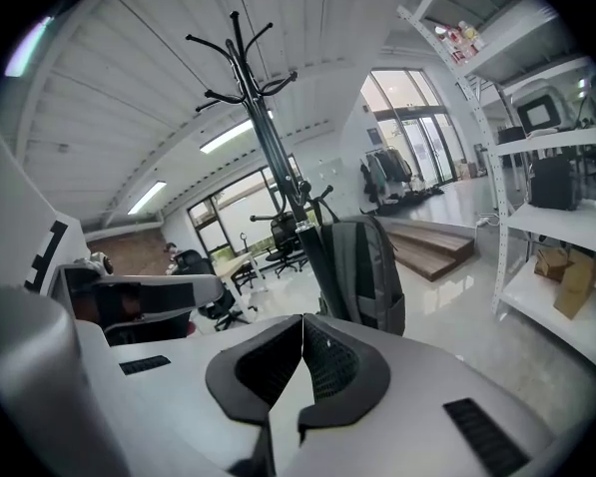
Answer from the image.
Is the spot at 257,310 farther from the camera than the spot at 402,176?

No

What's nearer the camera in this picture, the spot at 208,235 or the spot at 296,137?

The spot at 296,137

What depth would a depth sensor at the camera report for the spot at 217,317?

1.50 m

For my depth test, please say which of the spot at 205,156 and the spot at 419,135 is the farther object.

The spot at 419,135

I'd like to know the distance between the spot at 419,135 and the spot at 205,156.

5.76 m

